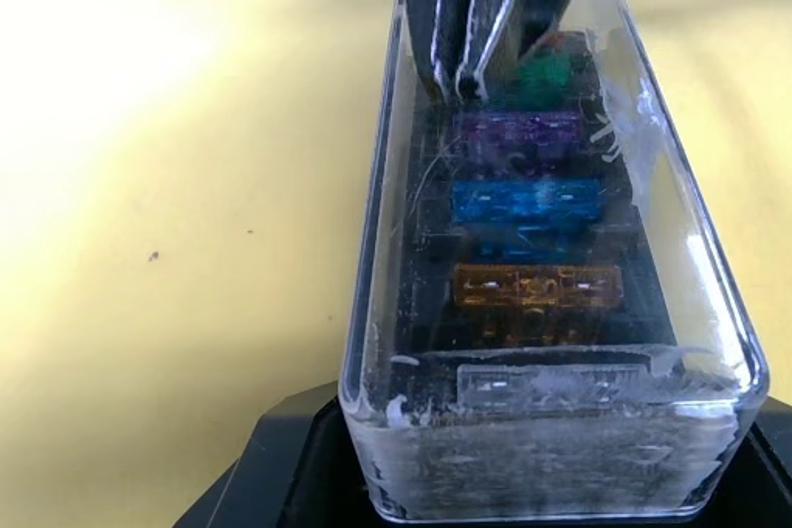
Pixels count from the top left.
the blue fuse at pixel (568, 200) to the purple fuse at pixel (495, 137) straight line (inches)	0.7
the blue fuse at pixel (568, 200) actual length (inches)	0.8
